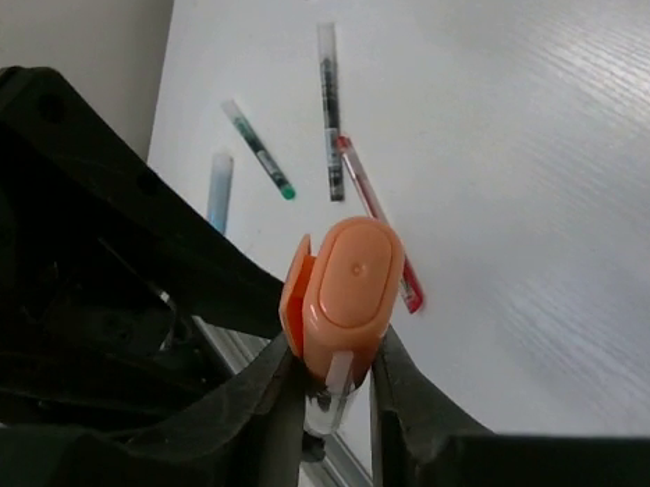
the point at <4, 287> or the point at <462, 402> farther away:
point at <462, 402>
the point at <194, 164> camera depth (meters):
0.638
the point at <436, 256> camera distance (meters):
0.371
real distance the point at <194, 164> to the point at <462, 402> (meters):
0.417
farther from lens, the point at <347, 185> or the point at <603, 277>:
point at <347, 185>
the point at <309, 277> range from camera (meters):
0.106
